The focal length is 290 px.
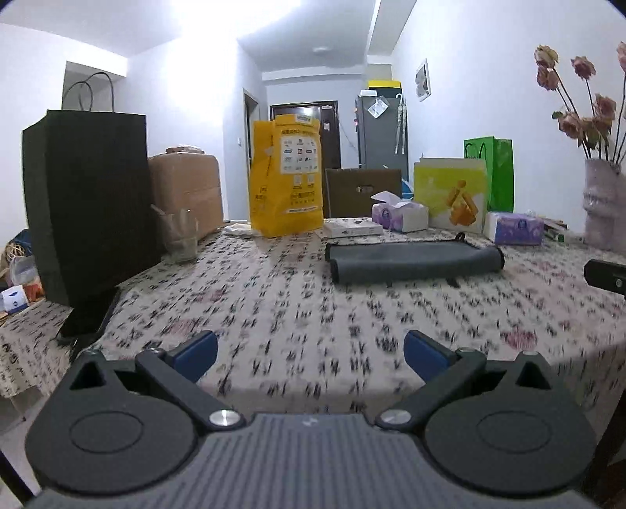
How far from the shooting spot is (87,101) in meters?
2.583

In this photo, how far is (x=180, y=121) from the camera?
275.0 centimetres

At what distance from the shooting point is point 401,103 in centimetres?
297.8

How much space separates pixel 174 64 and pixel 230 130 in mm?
1141

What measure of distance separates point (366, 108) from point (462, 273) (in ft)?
10.609

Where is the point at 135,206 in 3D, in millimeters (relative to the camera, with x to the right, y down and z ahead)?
(-350, -110, 500)

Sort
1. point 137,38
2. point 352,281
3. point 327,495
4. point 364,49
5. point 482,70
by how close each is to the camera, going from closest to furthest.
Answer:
point 327,495, point 352,281, point 482,70, point 137,38, point 364,49

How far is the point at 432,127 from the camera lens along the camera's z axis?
7.208 feet

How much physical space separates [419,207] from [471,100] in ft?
4.190

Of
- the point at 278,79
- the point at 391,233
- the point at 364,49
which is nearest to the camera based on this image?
the point at 391,233

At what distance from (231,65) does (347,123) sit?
7.812 ft

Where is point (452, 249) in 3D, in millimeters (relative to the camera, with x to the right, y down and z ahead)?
(257, -22, 491)

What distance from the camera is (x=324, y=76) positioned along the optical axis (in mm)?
4369

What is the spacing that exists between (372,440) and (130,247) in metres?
0.576

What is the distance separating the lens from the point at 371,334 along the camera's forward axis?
0.962ft

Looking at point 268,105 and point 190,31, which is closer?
point 190,31

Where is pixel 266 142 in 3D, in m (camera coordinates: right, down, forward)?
(-0.115, -0.303, 0.697)

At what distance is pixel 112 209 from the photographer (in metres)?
0.440

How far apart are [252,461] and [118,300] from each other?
44.8 cm

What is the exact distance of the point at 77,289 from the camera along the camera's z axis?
1.207 ft

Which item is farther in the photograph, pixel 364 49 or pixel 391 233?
pixel 364 49

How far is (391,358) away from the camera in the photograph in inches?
9.82

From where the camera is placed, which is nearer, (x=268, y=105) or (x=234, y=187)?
(x=234, y=187)
